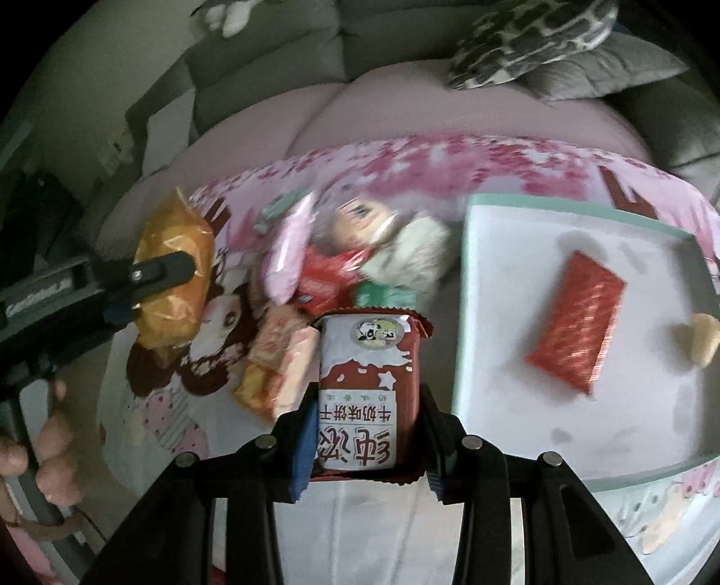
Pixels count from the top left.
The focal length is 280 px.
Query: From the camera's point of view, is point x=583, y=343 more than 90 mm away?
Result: Yes.
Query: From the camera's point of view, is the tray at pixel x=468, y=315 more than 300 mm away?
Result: No.
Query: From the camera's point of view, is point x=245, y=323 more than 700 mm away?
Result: No.
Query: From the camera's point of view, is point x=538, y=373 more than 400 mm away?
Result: No.
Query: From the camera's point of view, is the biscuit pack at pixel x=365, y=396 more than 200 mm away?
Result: No.
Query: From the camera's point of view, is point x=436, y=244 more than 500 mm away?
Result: No.
